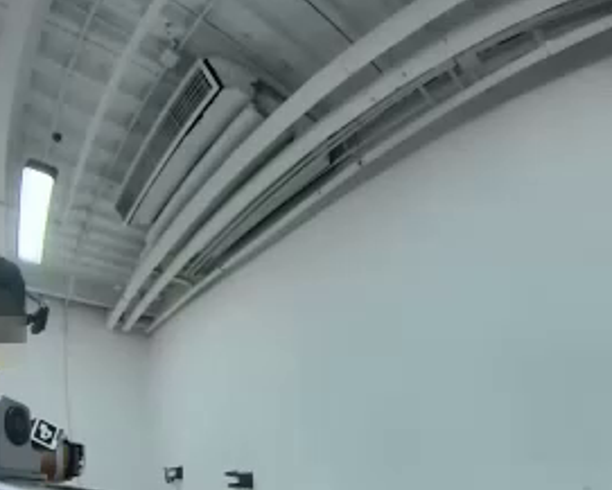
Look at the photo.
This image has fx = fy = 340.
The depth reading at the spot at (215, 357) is 2.42 metres.
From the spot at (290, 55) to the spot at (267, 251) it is 1.13 metres.
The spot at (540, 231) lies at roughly 0.95 metres from the camera.
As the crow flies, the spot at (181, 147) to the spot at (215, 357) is 1.41 metres.
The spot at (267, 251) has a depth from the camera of 2.28 metres.
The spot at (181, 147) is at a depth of 1.83 metres.
